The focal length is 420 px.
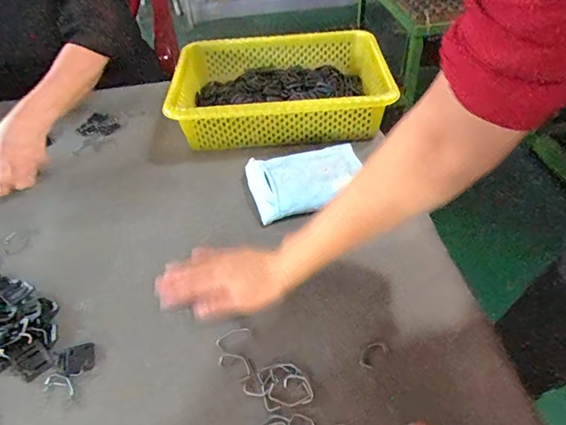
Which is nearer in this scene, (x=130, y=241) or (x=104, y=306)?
(x=104, y=306)

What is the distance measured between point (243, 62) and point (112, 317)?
1.777ft

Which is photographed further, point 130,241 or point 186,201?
point 186,201

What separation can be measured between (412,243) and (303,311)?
17.2 centimetres

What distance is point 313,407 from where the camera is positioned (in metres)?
0.397

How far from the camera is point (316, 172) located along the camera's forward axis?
0.595 metres

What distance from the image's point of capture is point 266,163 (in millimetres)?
616

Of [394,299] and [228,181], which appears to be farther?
[228,181]

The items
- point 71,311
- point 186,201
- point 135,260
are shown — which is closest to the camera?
point 71,311

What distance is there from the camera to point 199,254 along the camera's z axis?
517 millimetres

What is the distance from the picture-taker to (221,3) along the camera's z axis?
245.4 centimetres

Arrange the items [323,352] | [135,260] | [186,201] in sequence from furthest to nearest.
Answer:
1. [186,201]
2. [135,260]
3. [323,352]

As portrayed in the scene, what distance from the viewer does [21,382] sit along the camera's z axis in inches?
16.89

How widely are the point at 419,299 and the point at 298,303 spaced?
0.139 metres

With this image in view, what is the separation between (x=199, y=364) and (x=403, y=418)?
20.3 cm

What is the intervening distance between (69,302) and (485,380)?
448mm

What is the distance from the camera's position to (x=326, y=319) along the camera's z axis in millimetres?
459

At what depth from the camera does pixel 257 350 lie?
43.8cm

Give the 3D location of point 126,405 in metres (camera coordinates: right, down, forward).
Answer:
(-0.149, 0.184, 0.405)

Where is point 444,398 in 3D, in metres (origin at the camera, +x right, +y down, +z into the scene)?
(0.149, 0.172, 0.390)

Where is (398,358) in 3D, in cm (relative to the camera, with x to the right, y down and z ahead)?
(11.7, 14.7, 42.7)

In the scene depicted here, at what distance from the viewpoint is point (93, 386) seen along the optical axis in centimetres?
42.2

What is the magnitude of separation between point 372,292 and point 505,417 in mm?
172
